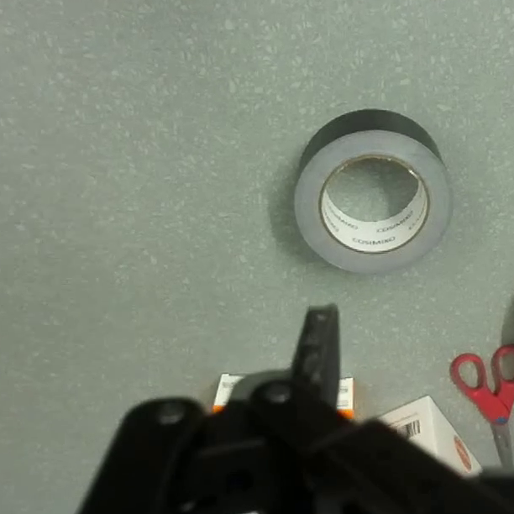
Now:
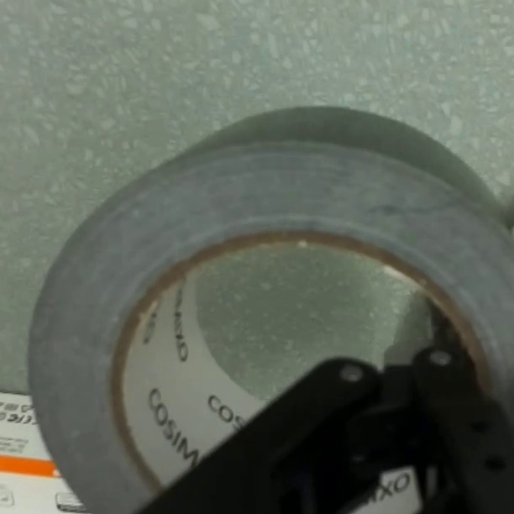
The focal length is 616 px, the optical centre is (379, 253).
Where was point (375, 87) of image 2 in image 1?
[494, 194]
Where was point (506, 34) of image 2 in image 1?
out of view
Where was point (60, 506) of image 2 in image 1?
hidden
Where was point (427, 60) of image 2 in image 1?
out of view
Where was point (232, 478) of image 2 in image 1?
on the gripper
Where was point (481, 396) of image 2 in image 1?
on the gripper
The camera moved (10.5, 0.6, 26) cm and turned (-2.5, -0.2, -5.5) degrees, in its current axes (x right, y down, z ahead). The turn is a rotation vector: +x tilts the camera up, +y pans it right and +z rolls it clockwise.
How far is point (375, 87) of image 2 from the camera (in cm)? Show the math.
In image 1: (494, 194)
Lens distortion: small
With the camera's turn undone = (494, 194) rotated by (2.5, 0.2, 5.5) degrees = (503, 178)
Disparity in x = 503 - 375 = 128 px
Pixels from centre = 503 - 379 = 124 px
Depth = (focal length · move right - pixels from centre · move ahead) / disparity = (616 · 10.5 - 124 · 26) / 128 = (6468 - 3224) / 128 = 3244 / 128 = 25.3 cm
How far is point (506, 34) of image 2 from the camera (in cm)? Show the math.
In image 1: out of view, so can't triangulate
Depth by eye ≈ 24.2 cm
